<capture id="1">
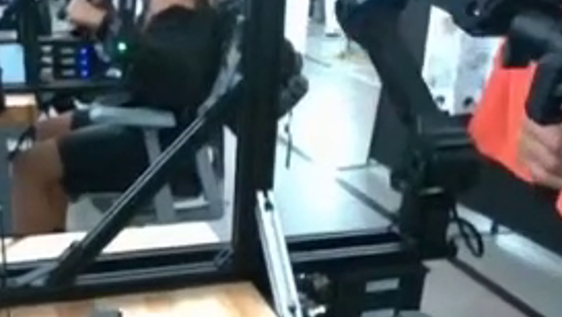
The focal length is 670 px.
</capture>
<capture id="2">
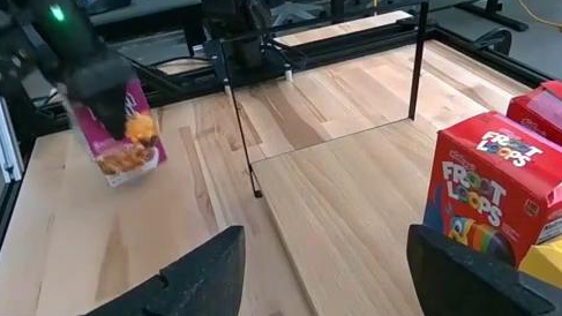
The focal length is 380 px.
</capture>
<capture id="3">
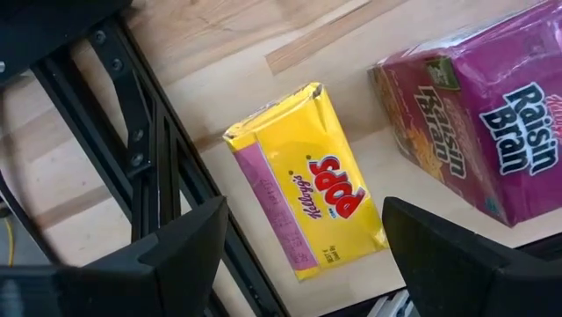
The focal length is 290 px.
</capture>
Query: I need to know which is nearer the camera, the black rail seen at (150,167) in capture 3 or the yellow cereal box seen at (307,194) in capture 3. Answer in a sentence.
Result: Between the black rail seen at (150,167) in capture 3 and the yellow cereal box seen at (307,194) in capture 3, the one closer to the camera is the yellow cereal box.
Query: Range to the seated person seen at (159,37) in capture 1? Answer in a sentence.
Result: The distance from the camera to the seated person seen at (159,37) in capture 1 is 2.04 m.
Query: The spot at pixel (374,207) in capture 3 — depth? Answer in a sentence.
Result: The spot at pixel (374,207) in capture 3 appears at a camera distance of 0.12 m.
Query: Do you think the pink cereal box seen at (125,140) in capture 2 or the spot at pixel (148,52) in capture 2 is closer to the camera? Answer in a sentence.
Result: The pink cereal box seen at (125,140) in capture 2 and the spot at pixel (148,52) in capture 2 differ in depth, and the closer of them is the pink cereal box seen at (125,140) in capture 2.
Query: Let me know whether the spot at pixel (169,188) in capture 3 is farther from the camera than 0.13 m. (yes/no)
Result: yes
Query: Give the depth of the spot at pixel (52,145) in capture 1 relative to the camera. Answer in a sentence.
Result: The distance between the lens and the spot at pixel (52,145) in capture 1 is 2.12 m.
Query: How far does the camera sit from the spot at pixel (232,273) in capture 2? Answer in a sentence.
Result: The depth of the spot at pixel (232,273) in capture 2 is 0.09 m.
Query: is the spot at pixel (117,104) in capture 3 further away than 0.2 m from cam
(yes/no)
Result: yes
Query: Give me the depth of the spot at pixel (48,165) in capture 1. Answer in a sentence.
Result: The estimated depth of the spot at pixel (48,165) in capture 1 from the camera is 2.14 m.
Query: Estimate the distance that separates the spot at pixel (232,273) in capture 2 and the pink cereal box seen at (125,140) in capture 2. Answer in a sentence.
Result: The distance separating the spot at pixel (232,273) in capture 2 and the pink cereal box seen at (125,140) in capture 2 is roughly 0.39 m.
